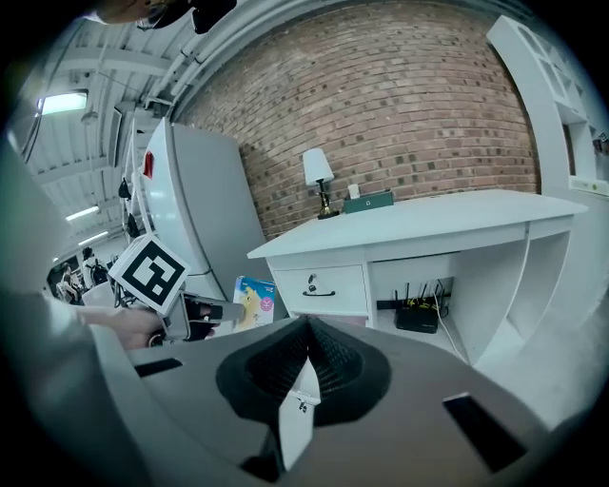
what depth is the spot at 206,258 at
=> 66.5 cm from the camera.
Estimate depth: the spot at 252,254.
=> 45.4 cm or so.
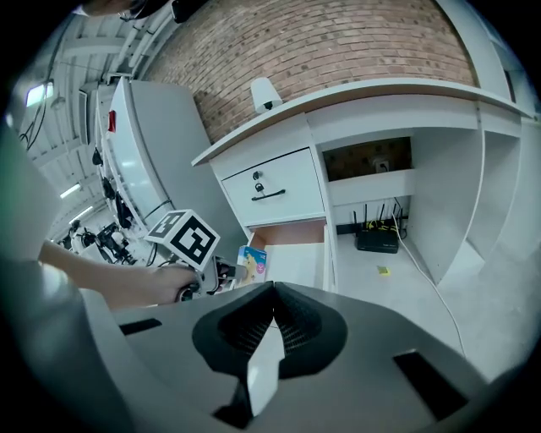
what depth is the spot at 237,203 at
=> 45.9 cm from the camera.
Estimate depth: the spot at 185,187.
=> 69.4 cm or so.
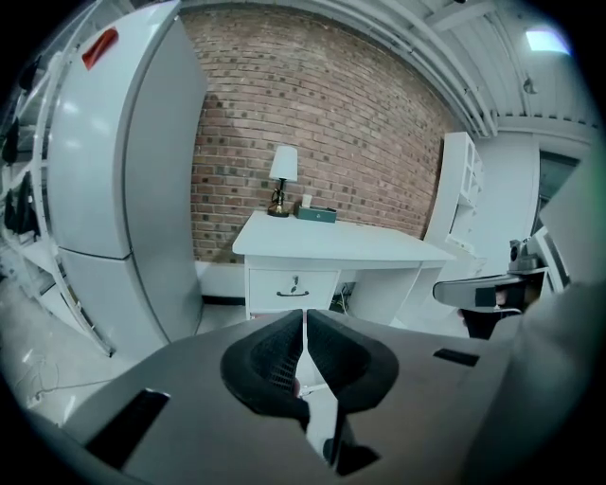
what depth is the spot at 325,194 at
=> 102.0 cm from the camera.
Estimate depth: the spot at 242,160.
=> 79.7 cm or so.
